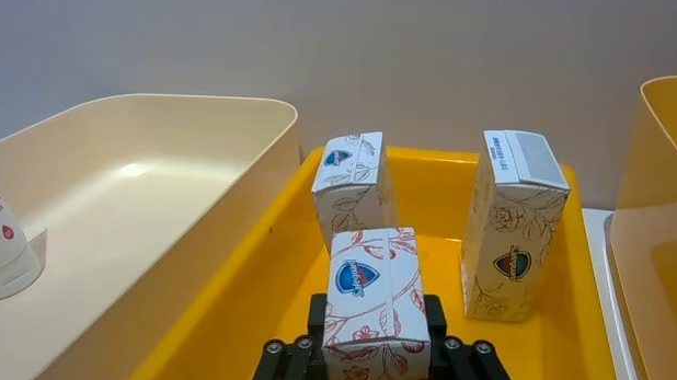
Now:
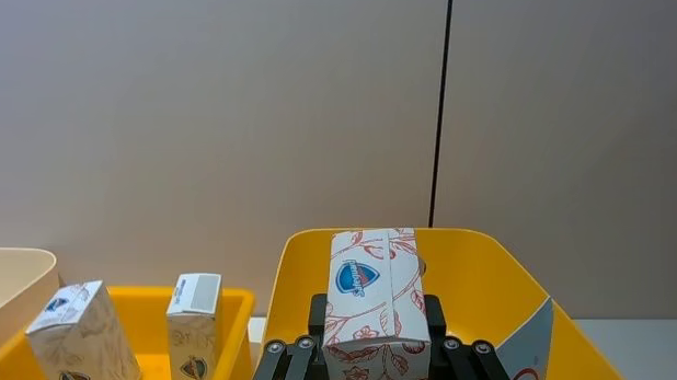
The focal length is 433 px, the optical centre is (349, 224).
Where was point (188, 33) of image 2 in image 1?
out of view
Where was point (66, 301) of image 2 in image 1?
[349, 155]
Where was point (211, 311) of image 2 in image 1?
[565, 184]
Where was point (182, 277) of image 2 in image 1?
[489, 134]
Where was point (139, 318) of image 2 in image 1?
[402, 188]
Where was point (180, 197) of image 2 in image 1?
[455, 28]
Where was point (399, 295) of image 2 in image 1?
moved
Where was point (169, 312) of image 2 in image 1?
[498, 181]
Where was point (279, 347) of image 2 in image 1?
on the gripper
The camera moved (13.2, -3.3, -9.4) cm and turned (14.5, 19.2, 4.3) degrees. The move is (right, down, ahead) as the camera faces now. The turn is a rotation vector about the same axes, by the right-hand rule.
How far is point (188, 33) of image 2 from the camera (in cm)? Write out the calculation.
In image 1: out of view, so can't triangulate
Estimated depth ≈ 38.6 cm
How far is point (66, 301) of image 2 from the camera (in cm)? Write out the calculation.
In image 1: (349, 155)
Lens distortion: small
With the camera's turn undone = (349, 155) rotated by (-14.5, -19.2, -4.3) degrees = (197, 271)
Shift in x = 197 - 66 = 131 px
Pixels from centre = 197 - 349 = -152 px
Depth = (focal length × move right - pixels from centre × move ahead) / shift = (433 × 13.2 - (-152) × (-9.4)) / 131 = (5715.6 - 1428.8) / 131 = 4286.8 / 131 = 32.7 cm
